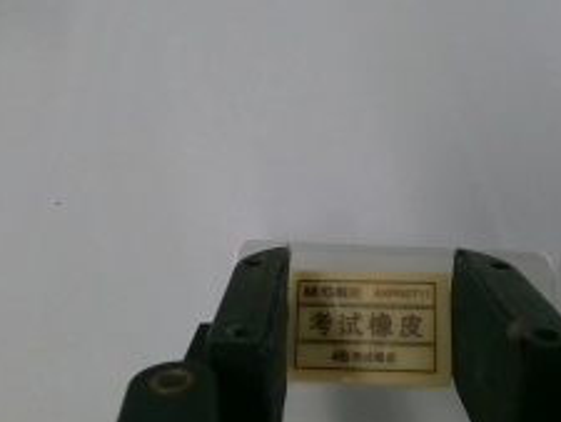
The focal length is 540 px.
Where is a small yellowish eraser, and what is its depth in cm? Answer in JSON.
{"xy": [370, 330], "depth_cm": 9.0}
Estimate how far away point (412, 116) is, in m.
0.15
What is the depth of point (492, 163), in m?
0.15
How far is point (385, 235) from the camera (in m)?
0.15
